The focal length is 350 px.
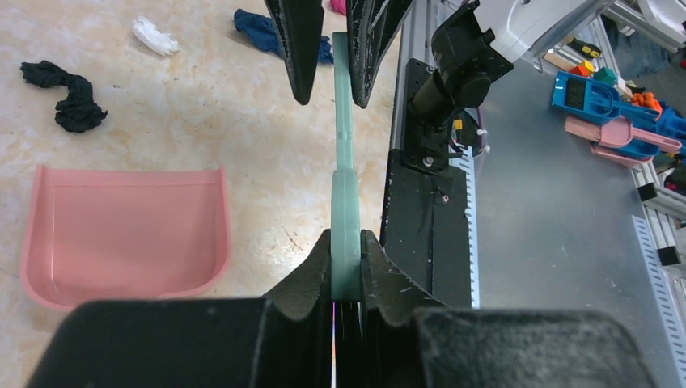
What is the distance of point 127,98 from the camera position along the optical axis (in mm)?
343

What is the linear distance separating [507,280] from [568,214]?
0.637 ft

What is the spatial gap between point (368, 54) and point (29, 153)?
301mm

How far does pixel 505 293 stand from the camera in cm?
42.2

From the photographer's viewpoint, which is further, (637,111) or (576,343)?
(637,111)

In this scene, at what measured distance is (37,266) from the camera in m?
0.259

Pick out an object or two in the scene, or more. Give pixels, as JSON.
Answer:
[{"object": "brush handle", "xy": [343, 106]}]

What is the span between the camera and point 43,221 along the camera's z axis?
0.273 meters

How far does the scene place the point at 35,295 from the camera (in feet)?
0.779

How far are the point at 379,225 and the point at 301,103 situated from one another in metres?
0.227

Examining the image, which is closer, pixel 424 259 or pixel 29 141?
pixel 29 141

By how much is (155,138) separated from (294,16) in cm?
23.2

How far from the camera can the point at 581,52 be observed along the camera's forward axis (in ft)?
2.640

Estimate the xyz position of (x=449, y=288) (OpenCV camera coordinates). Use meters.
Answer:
(0.113, 0.107, 0.393)

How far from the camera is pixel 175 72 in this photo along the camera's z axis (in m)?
0.376

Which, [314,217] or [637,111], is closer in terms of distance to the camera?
[314,217]

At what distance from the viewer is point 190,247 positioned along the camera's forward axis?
0.309 meters

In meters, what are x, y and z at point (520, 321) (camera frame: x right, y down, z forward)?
(0.016, 0.012, 0.033)
